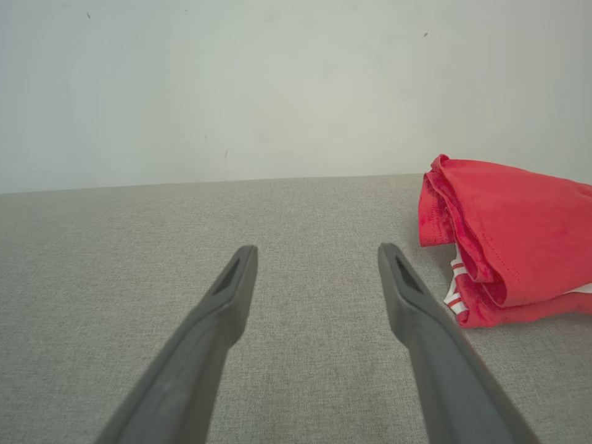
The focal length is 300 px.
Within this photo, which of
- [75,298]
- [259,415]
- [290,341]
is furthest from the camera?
[75,298]

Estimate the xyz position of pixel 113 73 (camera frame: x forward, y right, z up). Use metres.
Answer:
(0.580, -0.318, 0.261)

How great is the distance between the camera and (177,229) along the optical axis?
13.48 inches

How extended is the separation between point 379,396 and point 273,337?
8.1cm

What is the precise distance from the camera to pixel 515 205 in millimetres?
229

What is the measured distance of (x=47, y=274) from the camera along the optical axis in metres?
0.287

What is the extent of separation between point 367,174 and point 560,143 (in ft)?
1.423

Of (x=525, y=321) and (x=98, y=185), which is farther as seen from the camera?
(x=98, y=185)

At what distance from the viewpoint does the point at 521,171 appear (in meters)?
0.274

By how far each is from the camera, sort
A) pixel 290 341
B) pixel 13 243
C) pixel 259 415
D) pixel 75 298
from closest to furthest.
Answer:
pixel 259 415 < pixel 290 341 < pixel 75 298 < pixel 13 243

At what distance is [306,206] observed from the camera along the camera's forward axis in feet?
1.230

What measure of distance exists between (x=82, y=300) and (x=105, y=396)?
0.321ft

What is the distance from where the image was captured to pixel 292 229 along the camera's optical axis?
12.94 inches

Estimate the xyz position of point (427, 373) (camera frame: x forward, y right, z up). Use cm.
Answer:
(6.6, 3.1, -3.6)

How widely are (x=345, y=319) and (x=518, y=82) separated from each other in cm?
62.8

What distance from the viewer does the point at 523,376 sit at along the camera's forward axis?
6.82 inches

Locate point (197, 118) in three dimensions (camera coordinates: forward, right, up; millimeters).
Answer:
(614, -184, 195)

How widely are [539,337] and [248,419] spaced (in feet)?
0.683

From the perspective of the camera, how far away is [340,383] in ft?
0.599

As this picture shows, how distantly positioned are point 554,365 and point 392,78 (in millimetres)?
535

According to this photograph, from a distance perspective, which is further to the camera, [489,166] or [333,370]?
[489,166]

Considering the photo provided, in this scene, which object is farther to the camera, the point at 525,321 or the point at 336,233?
the point at 336,233

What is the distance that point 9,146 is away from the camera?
64.2cm
